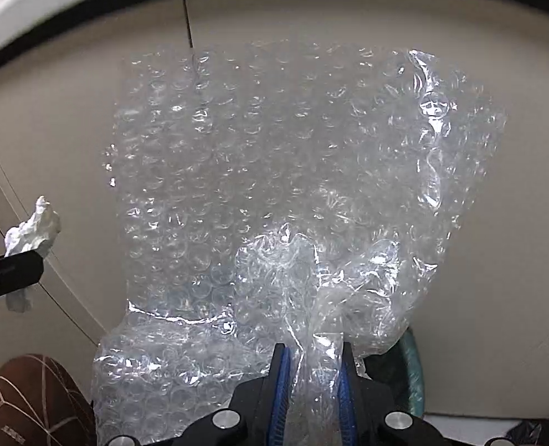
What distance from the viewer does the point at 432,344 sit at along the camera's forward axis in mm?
381

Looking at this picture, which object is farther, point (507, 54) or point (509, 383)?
point (509, 383)

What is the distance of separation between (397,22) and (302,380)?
198 mm

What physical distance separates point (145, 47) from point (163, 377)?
0.762 feet

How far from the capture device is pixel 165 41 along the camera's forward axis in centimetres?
22.4

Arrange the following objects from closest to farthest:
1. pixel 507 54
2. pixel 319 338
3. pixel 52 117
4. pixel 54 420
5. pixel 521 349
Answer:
pixel 319 338 < pixel 507 54 < pixel 54 420 < pixel 52 117 < pixel 521 349

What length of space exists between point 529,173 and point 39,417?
19.12 inches

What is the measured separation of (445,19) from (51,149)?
0.399m

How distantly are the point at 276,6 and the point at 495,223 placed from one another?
23.2cm

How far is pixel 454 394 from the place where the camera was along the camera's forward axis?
1.549 ft

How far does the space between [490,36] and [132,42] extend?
25.1cm

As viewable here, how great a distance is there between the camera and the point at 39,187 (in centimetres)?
39.1

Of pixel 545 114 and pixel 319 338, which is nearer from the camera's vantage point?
pixel 319 338

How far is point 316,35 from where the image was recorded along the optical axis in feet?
0.640

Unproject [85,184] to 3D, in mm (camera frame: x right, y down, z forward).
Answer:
(-225, -52, 362)

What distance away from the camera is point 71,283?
1.934ft

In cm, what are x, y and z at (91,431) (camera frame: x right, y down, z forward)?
(-22.6, 23.1, 30.5)

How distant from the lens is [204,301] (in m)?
0.144

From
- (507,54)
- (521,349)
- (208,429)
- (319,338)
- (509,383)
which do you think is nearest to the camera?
(208,429)

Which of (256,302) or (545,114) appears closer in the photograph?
(256,302)

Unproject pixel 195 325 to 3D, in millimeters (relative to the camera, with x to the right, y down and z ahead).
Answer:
(-35, 43, 140)

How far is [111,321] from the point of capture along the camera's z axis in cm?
66.3

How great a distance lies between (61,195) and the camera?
0.389 m
